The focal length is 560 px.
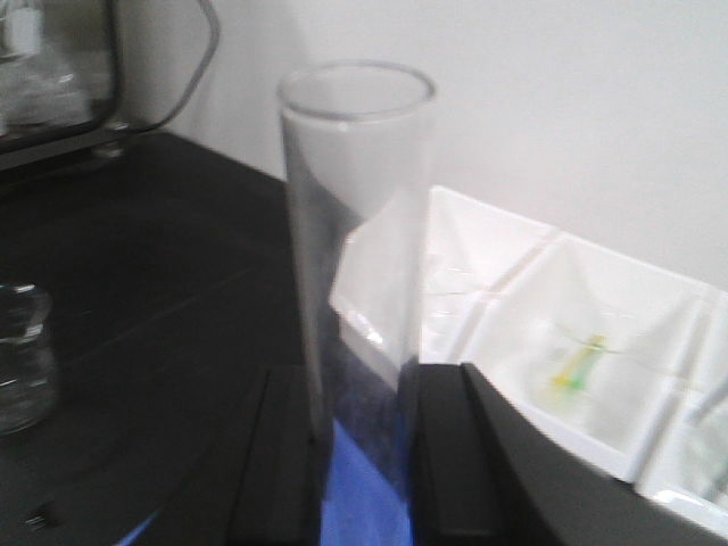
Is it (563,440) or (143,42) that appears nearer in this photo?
(563,440)

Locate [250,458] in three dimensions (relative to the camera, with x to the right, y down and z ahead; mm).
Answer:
(-17, 29, 85)

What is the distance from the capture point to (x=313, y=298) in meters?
0.087

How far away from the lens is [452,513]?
0.252 ft

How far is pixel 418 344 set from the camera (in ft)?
0.312

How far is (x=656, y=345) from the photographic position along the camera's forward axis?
51.9 cm

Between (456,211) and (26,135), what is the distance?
63.6cm

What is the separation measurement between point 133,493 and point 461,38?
22.76 inches

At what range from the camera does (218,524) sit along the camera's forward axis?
2.77 inches

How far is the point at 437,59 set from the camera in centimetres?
69.7

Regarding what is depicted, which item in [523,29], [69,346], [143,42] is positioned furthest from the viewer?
[143,42]

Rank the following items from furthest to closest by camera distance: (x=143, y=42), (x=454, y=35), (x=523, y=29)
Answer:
1. (x=143, y=42)
2. (x=454, y=35)
3. (x=523, y=29)

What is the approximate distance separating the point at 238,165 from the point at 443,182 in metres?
0.402

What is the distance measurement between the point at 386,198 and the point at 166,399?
0.485 metres

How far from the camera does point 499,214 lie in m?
0.655

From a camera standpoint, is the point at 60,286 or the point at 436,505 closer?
the point at 436,505

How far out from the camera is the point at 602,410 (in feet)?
1.713

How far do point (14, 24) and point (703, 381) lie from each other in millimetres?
908

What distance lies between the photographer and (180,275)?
0.681 meters

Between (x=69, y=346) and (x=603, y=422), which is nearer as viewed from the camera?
(x=603, y=422)

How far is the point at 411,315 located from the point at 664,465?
1.306ft

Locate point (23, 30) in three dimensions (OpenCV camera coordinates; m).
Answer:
(-0.474, -0.322, 0.778)

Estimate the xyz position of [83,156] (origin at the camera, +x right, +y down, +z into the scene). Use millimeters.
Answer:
(-464, -174, 927)
